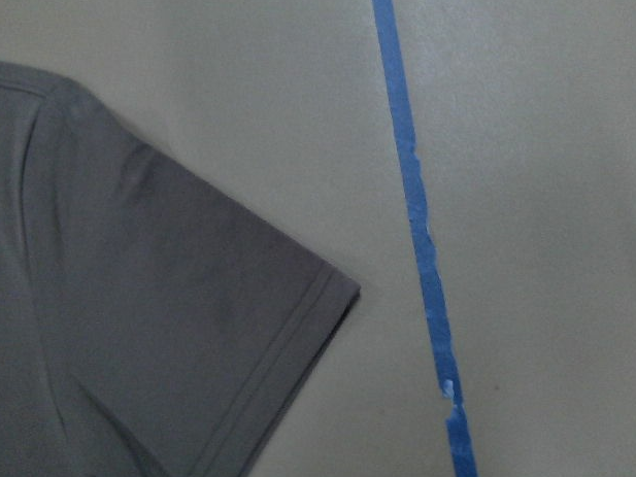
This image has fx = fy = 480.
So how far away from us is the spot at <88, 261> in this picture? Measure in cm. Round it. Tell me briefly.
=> The estimated depth of the spot at <88, 261> from the camera is 27 centimeters.
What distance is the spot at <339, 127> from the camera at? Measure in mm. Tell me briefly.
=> From the lens, the spot at <339, 127> is about 250 millimeters away.
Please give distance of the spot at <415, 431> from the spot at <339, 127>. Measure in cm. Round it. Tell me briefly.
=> The 3D distance between the spot at <415, 431> and the spot at <339, 127> comes to 16 centimeters.
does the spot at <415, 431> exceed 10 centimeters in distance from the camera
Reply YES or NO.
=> YES.
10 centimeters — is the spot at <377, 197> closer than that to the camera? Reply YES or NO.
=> NO.
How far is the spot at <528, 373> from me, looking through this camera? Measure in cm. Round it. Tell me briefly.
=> Relative to the camera, the spot at <528, 373> sits at a depth of 22 centimeters.
